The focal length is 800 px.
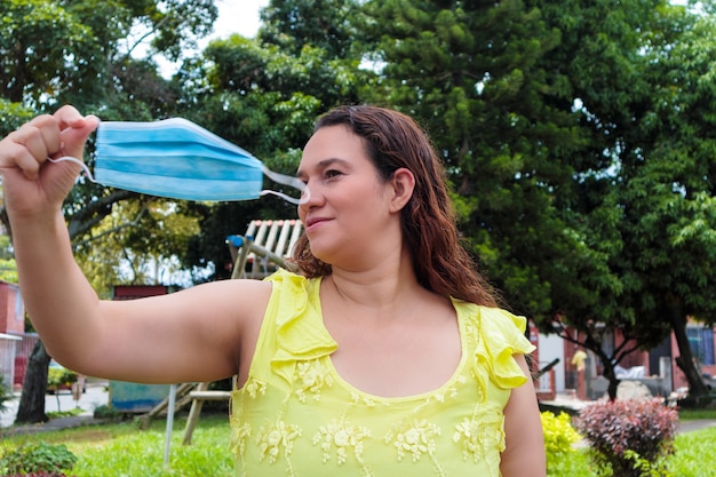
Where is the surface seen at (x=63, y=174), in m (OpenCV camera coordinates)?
(-0.44, -0.10, 1.19)

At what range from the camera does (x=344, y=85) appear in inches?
581

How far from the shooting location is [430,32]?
12695 mm

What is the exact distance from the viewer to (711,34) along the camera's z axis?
16141mm

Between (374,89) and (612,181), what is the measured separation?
5911 millimetres

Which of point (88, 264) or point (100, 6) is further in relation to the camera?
point (88, 264)

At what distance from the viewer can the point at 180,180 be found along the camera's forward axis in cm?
134

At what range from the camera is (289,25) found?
17.3 meters

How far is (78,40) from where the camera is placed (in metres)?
11.7

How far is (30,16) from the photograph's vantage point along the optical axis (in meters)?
11.5

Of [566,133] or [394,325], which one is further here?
[566,133]

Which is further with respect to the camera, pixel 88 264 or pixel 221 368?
pixel 88 264

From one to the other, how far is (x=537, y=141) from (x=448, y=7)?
2.70 meters

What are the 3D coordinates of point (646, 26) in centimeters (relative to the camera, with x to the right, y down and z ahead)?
(599, -439, 1653)

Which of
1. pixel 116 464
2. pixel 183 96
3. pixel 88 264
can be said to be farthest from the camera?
pixel 88 264

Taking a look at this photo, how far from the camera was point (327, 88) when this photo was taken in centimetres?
1511

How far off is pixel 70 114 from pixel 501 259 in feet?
40.7

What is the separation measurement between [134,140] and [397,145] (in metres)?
0.55

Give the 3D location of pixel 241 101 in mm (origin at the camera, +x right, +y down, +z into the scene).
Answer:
(-2097, -2480, 14391)

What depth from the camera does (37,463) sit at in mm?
5758

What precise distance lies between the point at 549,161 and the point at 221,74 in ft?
21.3

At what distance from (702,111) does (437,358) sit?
15731 millimetres

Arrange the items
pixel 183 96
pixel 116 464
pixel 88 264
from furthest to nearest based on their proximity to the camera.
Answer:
pixel 88 264 > pixel 183 96 > pixel 116 464
